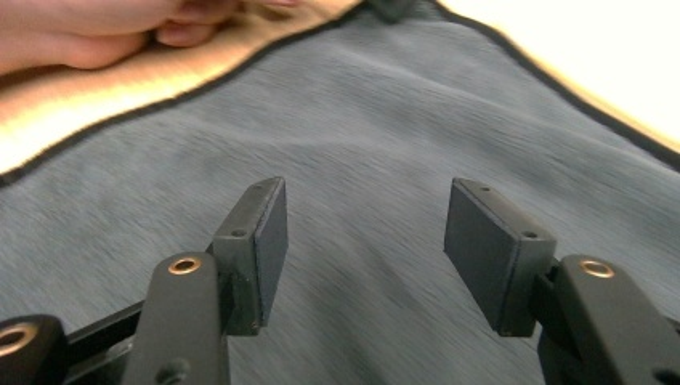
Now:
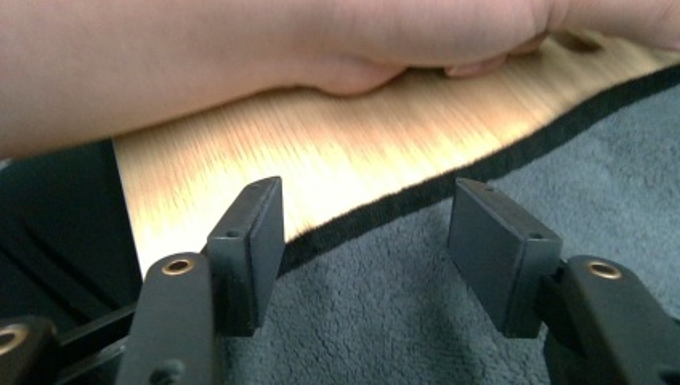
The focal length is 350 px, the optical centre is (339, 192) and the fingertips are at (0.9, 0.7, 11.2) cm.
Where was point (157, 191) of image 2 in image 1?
out of view
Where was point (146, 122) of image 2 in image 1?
out of view
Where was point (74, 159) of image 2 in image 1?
out of view
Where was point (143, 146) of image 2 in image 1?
out of view
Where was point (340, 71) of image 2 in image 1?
[62, 46]
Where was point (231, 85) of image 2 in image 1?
out of view
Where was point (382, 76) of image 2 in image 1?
[106, 48]
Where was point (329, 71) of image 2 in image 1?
[53, 47]
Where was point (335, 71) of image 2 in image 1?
[58, 47]
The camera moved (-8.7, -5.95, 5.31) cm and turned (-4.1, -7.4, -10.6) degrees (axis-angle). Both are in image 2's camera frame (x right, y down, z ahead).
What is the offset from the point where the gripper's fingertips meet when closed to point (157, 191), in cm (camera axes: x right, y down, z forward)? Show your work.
Same point in image 1: out of view, so can't triangulate
Estimated depth ≈ 12.1 cm
Right of the camera = (x - centre x) * depth / focal length = (157 - 339) * 12.1 / 350 = -6.3 cm
Down from the camera = (y - centre y) * depth / focal length = (191 - 192) * 12.1 / 350 = 0.0 cm
From the fingertips = (right, down, depth) - fingertips = (-6.3, 0.0, 12.1) - (0.9, 0.7, 11.2) = (-7.2, -0.7, 0.9) cm
Between the fingers? no
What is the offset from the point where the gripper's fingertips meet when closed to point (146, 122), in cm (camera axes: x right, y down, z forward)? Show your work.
Same point in image 1: out of view, so can't triangulate
Estimated depth ≈ 12.1 cm
Right of the camera = (x - centre x) * depth / focal length = (146 - 339) * 12.1 / 350 = -6.7 cm
Down from the camera = (y - centre y) * depth / focal length = (122 - 192) * 12.1 / 350 = -2.4 cm
From the fingertips = (right, down, depth) - fingertips = (-6.7, -2.4, 12.1) - (0.9, 0.7, 11.2) = (-7.6, -3.1, 0.9) cm
Between the fingers? no
